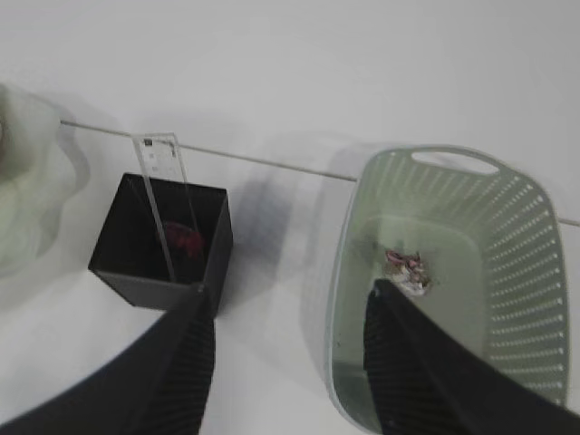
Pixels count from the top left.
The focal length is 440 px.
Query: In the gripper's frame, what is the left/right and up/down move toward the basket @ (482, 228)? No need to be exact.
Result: right by 0.18 m, down by 0.11 m
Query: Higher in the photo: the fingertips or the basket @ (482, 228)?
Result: the basket @ (482, 228)
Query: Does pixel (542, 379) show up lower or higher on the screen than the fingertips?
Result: lower
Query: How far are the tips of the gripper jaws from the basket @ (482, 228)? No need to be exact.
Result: roughly 0.33 m
